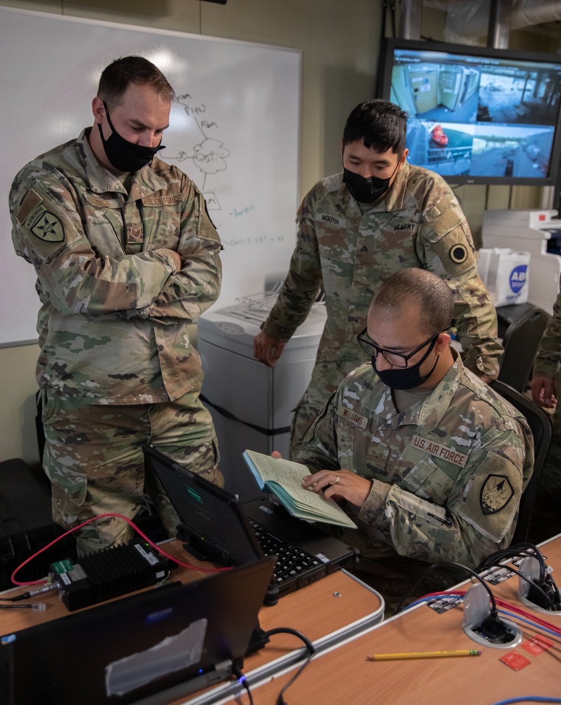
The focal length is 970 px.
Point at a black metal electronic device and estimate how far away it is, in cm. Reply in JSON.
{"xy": [109, 574], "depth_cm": 168.4}
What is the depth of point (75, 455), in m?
2.245
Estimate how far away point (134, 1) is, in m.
3.076
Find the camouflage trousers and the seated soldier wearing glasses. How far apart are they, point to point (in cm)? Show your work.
Camouflage trousers: pixel (118, 460), depth ≈ 228.7 cm
Seated soldier wearing glasses: pixel (419, 446), depth ≈ 193.9 cm
Difference across the image ≈ 66.2 cm
Depth difference = 228.7 - 193.9 = 34.8 cm
Straight-line distance = √(difference across the image² + depth difference²) = √(66.2² + 34.8²) = 74.8 cm
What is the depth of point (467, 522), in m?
1.832
